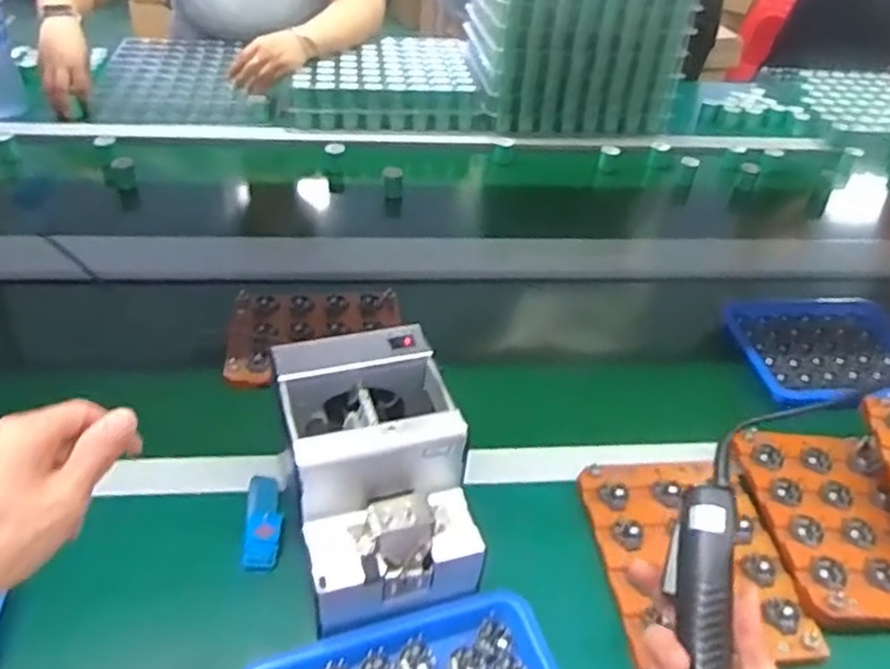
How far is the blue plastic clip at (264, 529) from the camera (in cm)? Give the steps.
Edges: (268, 477), (258, 571)
Actual span ≈ 7.9 cm
Span in pixels = √((268 − 258)² + (571 − 477)²) = 95 px
Focal length ≈ 720 px
Distance = focal length × actual span ÷ span in pixels = 720 × 7.9 ÷ 95 = 59.9 cm
